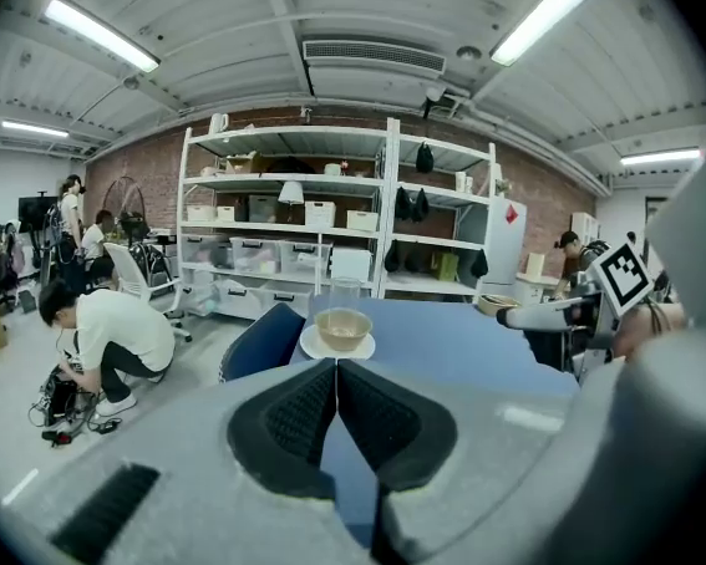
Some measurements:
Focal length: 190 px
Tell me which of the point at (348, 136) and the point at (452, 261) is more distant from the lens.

the point at (452, 261)

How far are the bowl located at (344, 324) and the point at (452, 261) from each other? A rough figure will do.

1.8 metres

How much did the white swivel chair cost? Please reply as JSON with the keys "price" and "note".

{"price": null, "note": "The photo can't show what the chair cost."}

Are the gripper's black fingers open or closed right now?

Closed, with the tips touching.

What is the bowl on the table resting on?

The bowl is resting on a white plate.

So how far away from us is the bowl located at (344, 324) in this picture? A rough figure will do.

0.4 metres

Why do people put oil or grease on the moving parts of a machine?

Lubricants reduce friction between moving parts, which cuts down on wear and heat.

